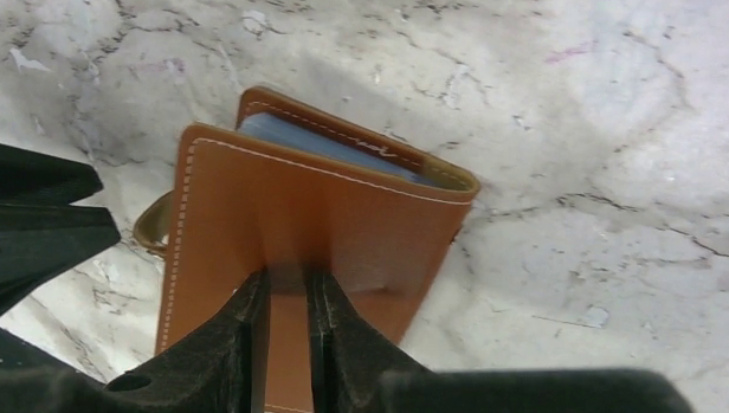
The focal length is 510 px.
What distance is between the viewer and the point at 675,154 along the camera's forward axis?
12.9cm

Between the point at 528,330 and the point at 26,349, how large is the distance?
0.913 feet

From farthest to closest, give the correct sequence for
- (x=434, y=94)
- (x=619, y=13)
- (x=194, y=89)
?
(x=194, y=89)
(x=434, y=94)
(x=619, y=13)

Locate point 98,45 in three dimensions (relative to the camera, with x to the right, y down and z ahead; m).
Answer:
(-0.089, -0.054, 0.164)

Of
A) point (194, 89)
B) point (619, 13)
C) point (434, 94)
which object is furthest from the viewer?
point (194, 89)

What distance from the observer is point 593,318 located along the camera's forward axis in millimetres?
156

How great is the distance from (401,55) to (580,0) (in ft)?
0.139

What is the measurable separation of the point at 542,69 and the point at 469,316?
0.080 meters

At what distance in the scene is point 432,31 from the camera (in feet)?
0.434

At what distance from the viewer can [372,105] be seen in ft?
0.480

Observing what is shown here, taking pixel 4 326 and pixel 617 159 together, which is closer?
pixel 617 159

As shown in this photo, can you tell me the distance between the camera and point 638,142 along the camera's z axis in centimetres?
13.1

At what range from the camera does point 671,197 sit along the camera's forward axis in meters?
0.134

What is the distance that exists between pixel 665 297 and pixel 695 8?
7.5cm

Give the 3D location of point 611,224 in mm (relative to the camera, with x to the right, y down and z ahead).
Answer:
(65, 5, 142)

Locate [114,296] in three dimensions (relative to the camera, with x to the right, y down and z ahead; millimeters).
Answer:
(-116, 42, 226)

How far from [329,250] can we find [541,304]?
0.067 metres

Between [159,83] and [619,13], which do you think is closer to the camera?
[619,13]

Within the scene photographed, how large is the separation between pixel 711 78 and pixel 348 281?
9.9 cm

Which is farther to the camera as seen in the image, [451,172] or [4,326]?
[4,326]

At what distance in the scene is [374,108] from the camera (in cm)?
14.6

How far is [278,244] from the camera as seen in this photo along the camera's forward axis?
142 millimetres

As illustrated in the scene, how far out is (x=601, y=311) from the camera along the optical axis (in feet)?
0.508
